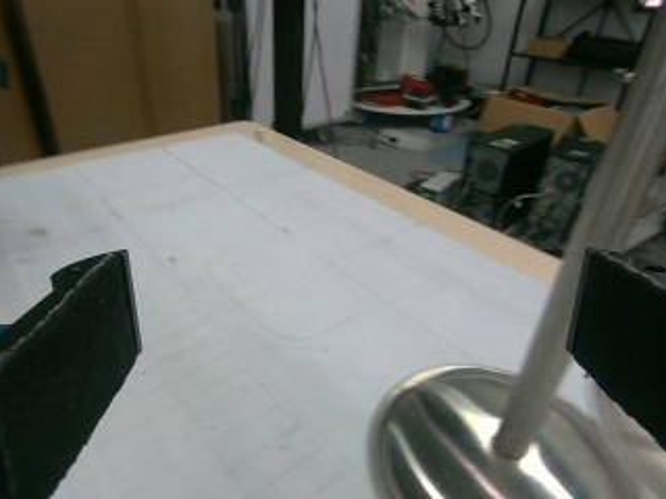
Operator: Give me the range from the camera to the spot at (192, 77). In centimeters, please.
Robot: About 201.4 cm.
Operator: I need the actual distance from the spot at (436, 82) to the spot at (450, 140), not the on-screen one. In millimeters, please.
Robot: About 698 mm.
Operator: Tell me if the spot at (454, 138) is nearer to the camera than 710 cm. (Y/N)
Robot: Y.
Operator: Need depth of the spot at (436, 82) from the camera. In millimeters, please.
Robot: About 3369 mm.
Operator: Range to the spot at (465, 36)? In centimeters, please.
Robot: About 349.2 cm.
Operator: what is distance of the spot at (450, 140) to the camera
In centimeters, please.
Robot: About 292.3 cm.
